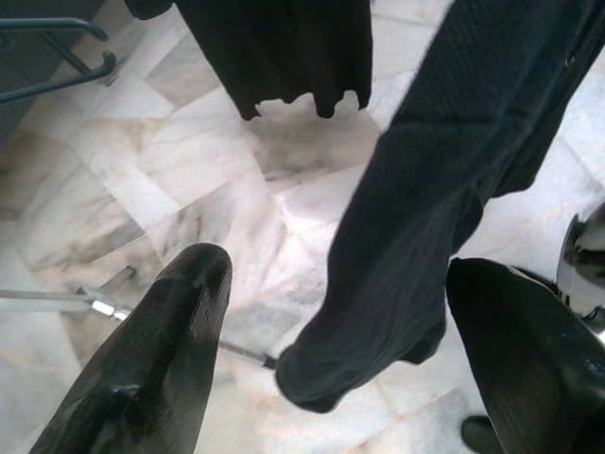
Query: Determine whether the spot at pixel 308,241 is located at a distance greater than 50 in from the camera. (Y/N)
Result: N.
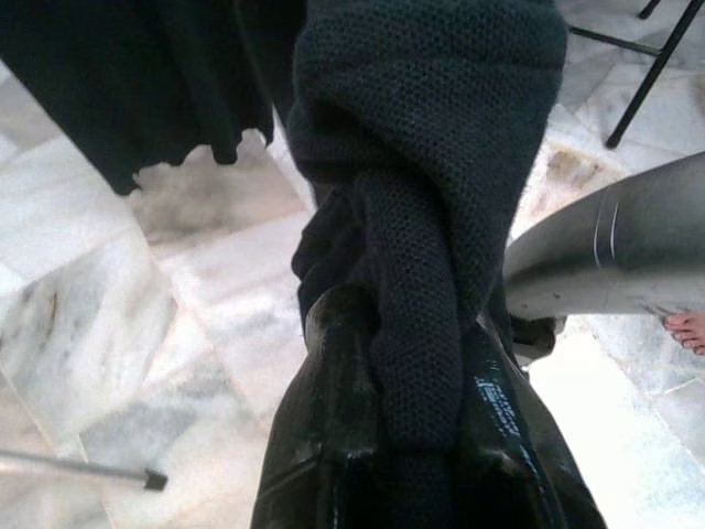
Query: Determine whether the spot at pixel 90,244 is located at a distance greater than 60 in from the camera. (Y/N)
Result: N.
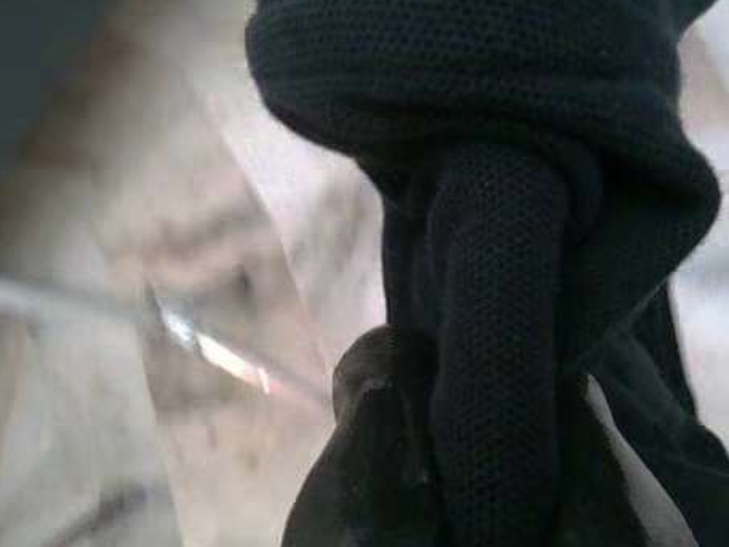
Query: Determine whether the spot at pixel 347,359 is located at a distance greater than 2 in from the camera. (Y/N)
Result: Y.
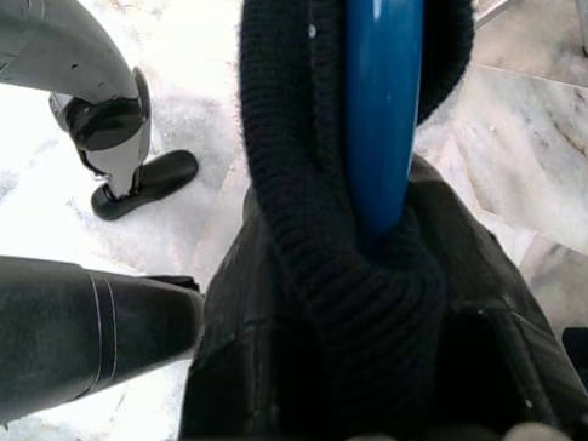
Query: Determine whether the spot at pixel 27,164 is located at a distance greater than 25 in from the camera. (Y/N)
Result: Y.
